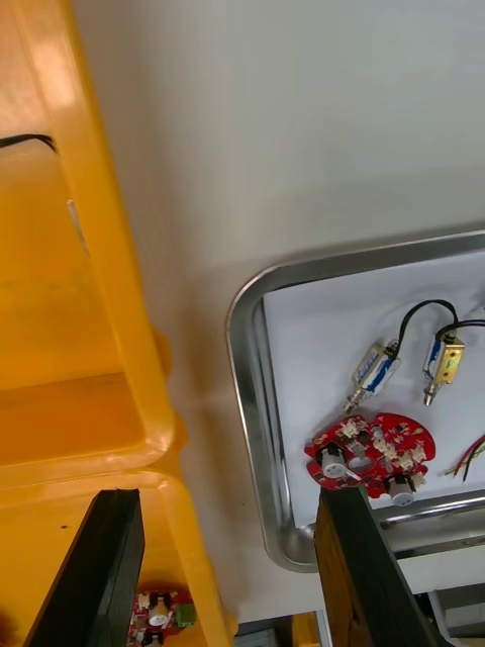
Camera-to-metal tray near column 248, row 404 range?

23.9 cm

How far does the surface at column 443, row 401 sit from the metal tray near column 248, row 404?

14.8 cm

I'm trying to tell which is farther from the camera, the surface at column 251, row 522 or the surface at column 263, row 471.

the surface at column 251, row 522

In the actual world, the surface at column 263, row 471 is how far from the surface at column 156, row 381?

12.2 cm

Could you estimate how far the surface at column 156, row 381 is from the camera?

18.2 cm

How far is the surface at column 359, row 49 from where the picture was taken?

19.1 cm

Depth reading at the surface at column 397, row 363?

24.9 cm

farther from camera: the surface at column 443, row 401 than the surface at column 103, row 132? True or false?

true

